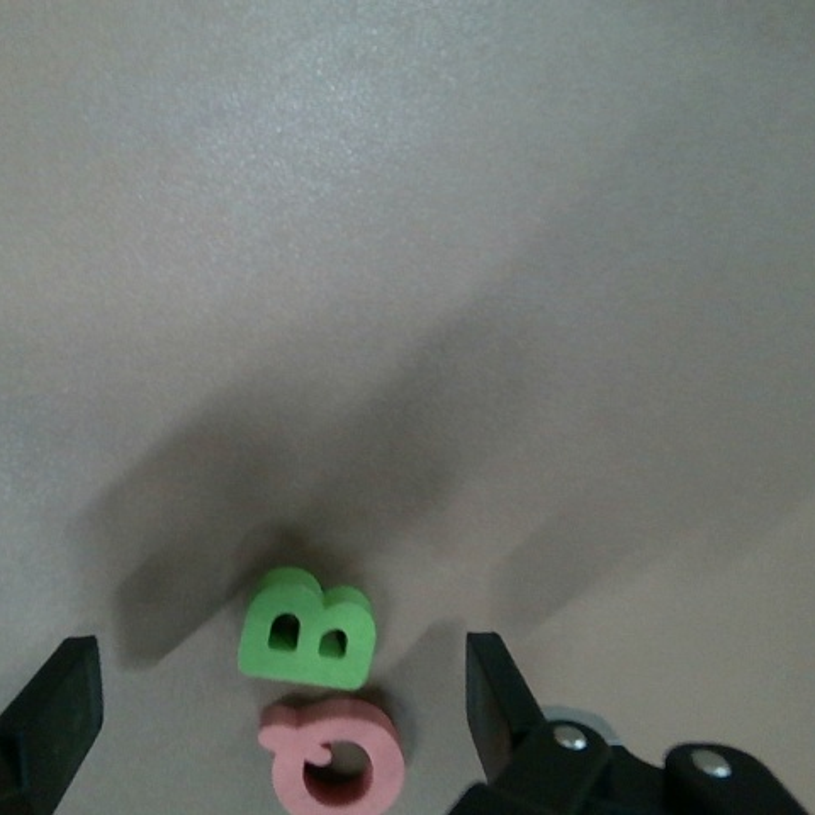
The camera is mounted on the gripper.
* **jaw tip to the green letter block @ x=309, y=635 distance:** 1.8 centimeters
